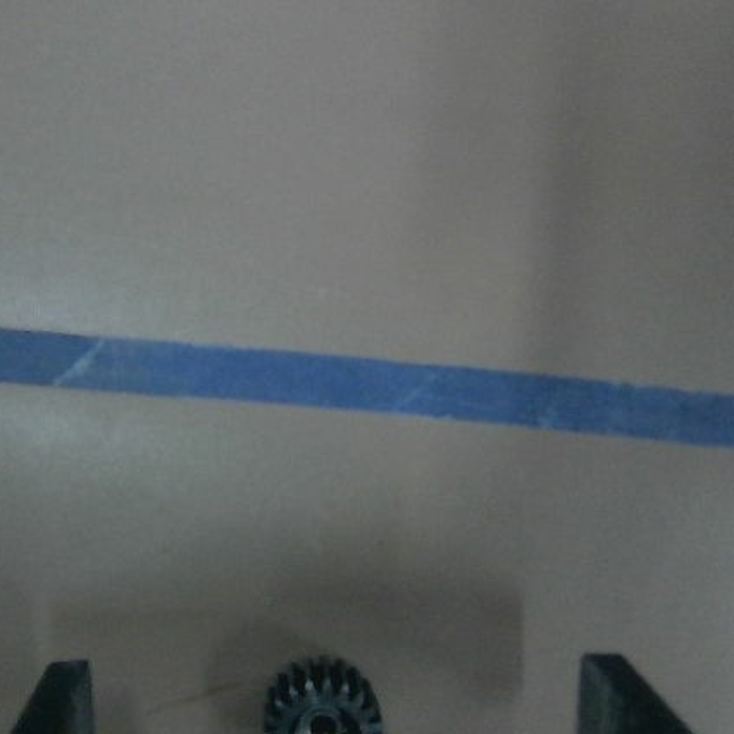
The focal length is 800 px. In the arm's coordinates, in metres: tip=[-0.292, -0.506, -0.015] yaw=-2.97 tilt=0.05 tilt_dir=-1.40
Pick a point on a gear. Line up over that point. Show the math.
Gear: at (324, 731)
Where the gripper would land: (330, 675)
Gap right in the image ≈ -0.002 m
Gap up in the image ≈ -0.007 m
Image right, in the arm's axes = (cos(yaw), sin(yaw)) = (cos(-2.97), sin(-2.97)) = (-0.985, -0.171)
Image up, in the arm's axes = (-sin(yaw), cos(yaw)) = (0.171, -0.985)
Move = gap right × image right + gap up × image up = -0.002 × (-0.985, -0.171) + (-0.007) × (0.171, -0.985) = (0.001, 0.007) m
Target = tip + move = (-0.292, -0.506) + (0.001, 0.007) = (-0.291, -0.499) m
Length of the move = √(0.001² + 0.007²) = 0.007 m
Lined up to begin with (within 0.02 m)? 0.007 < 0.02, so yes
